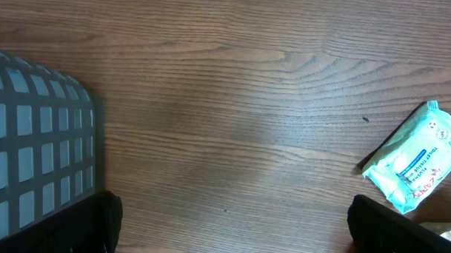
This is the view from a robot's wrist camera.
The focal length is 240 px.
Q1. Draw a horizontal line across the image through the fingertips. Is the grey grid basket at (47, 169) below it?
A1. No.

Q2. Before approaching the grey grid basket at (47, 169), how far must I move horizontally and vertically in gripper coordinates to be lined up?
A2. It's 0.167 m left and 0.062 m down.

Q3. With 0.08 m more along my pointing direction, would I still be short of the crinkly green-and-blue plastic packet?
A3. yes

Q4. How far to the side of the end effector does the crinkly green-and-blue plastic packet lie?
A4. From here, 0.224 m right.

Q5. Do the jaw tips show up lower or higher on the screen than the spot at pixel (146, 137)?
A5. In the image, the jaw tips appear lower than the spot at pixel (146, 137).

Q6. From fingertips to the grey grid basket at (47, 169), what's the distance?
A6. roughly 0.205 m

